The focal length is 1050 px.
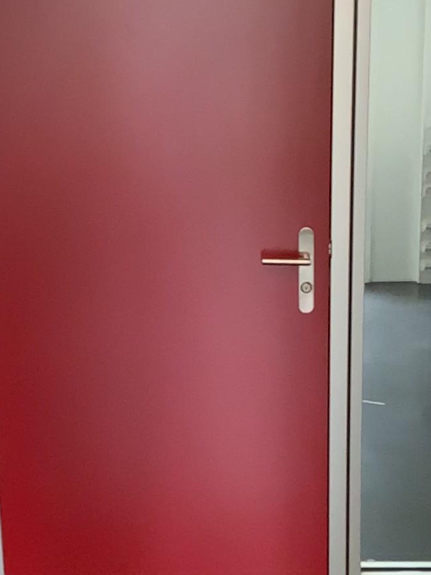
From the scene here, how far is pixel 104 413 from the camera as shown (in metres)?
2.87

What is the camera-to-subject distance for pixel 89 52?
2.68 m

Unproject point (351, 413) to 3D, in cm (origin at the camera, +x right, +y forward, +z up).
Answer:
(36, 281, -34)

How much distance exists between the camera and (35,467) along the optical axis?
2915 mm

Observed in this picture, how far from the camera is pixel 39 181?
9.04 ft

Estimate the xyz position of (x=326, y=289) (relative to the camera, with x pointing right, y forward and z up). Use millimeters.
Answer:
(292, 2766, -7)

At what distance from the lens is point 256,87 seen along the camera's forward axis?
2.69 m

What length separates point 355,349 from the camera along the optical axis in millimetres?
2803

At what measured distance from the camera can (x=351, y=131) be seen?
2664 mm

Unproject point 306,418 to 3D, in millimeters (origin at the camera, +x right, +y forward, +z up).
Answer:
(251, 2871, -360)

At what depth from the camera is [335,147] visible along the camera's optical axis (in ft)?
8.79

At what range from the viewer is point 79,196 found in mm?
2758
